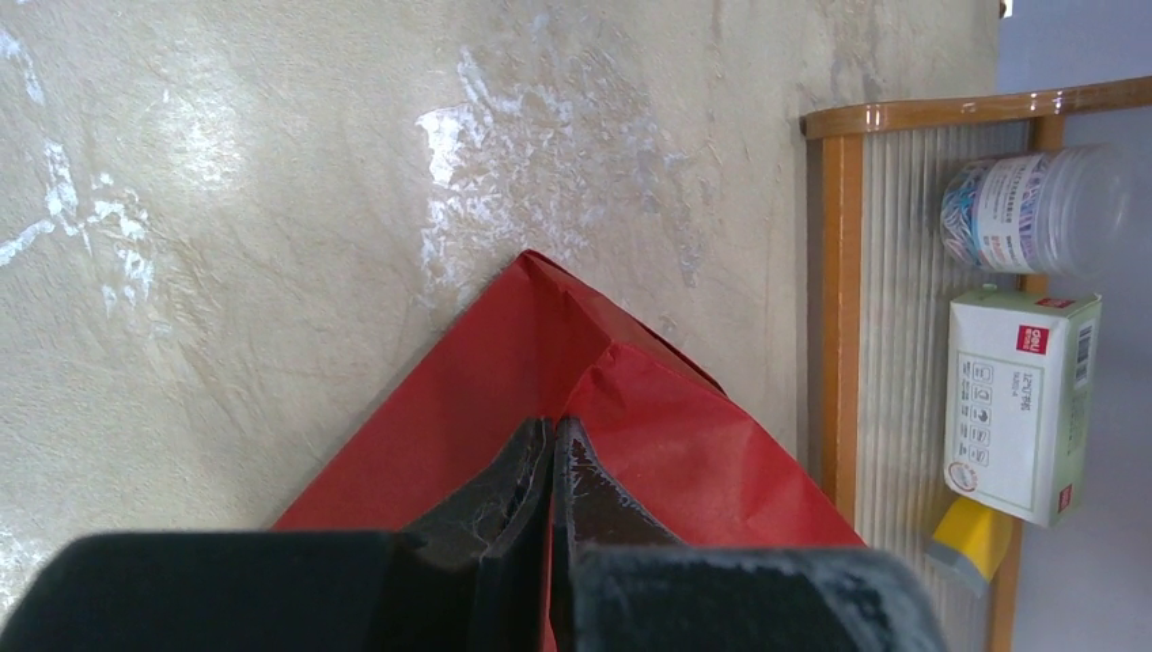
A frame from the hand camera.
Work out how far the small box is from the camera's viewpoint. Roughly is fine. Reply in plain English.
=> It's roughly 28 cm from the lens.
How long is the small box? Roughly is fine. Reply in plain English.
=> 11 cm.
